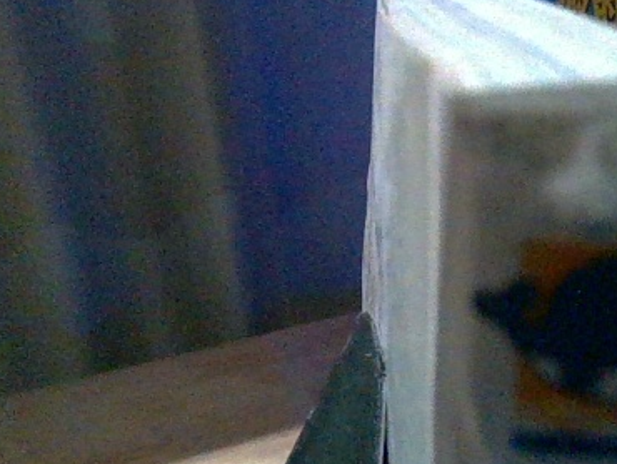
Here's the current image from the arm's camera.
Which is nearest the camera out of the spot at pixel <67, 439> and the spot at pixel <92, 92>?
The spot at pixel <67, 439>.
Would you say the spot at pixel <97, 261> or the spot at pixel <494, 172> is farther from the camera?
The spot at pixel <97, 261>.
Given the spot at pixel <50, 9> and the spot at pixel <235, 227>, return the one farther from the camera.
The spot at pixel <235, 227>.
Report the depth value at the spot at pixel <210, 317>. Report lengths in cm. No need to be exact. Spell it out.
Sixty-three centimetres.
